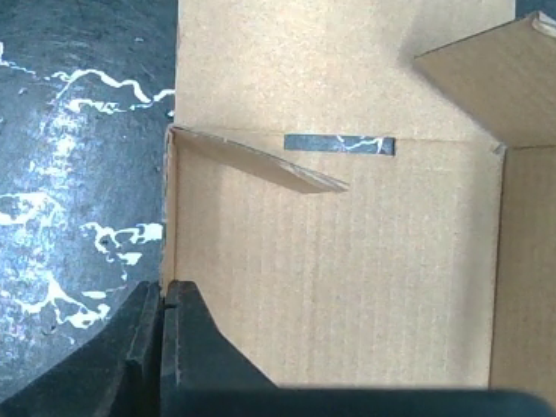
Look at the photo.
Question: i need the depth for pixel (354,85)
Measure in centimeters. Just the number.
Answer: 18.0

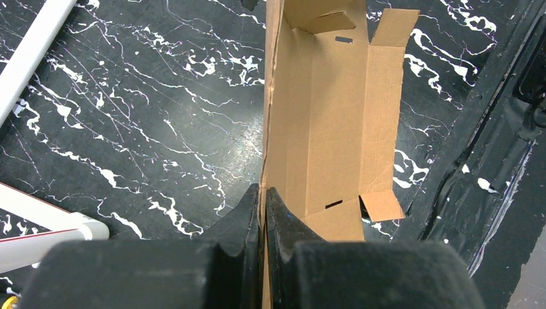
Question: i need the depth for pixel (503,176)
Measure in centimeters. Just the number.
Answer: 35.8

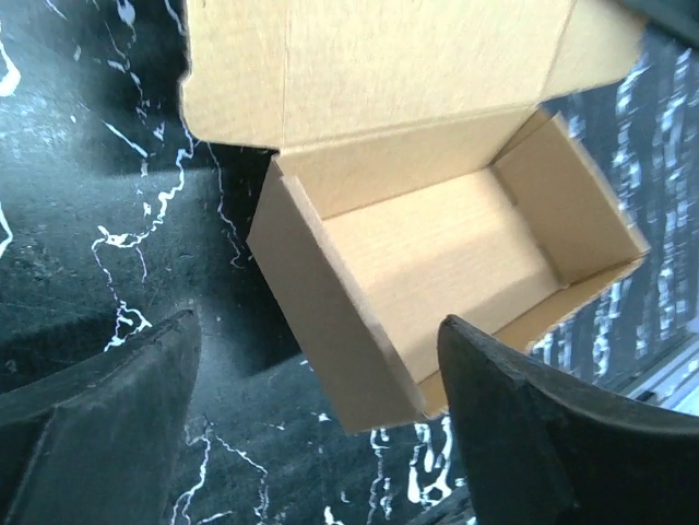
Question: i need the depth for pixel (535,182)
Measure in centimeters. Just the number.
Answer: 28.5

